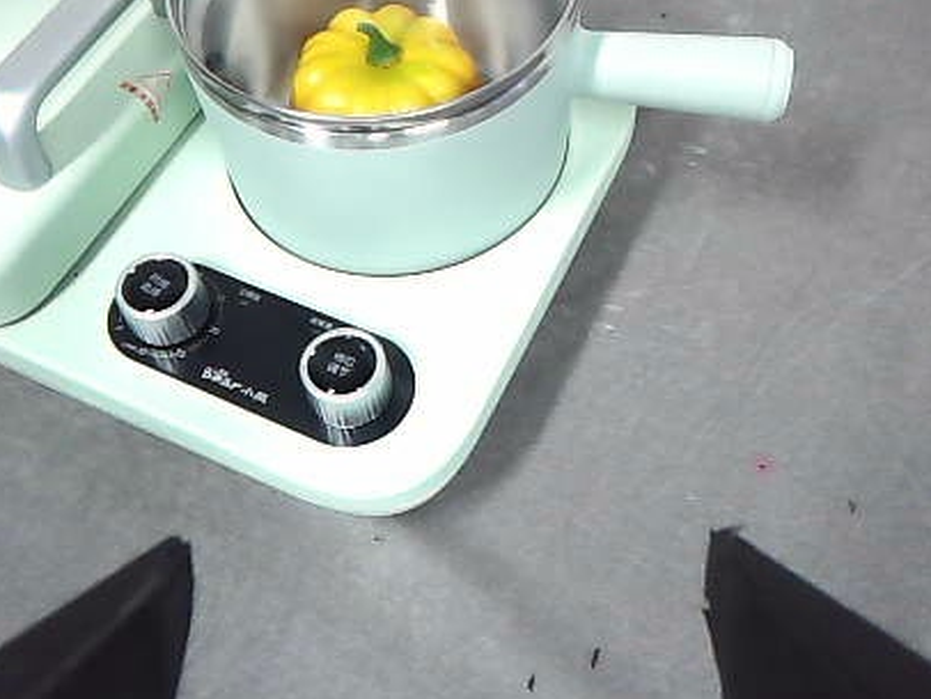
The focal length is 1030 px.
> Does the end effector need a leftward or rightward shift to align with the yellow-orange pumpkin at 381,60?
Left.
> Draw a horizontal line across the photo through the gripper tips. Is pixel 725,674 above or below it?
Below.
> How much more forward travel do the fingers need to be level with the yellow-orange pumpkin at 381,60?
Around 12.8 in.
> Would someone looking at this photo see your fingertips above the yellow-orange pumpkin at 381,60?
No.
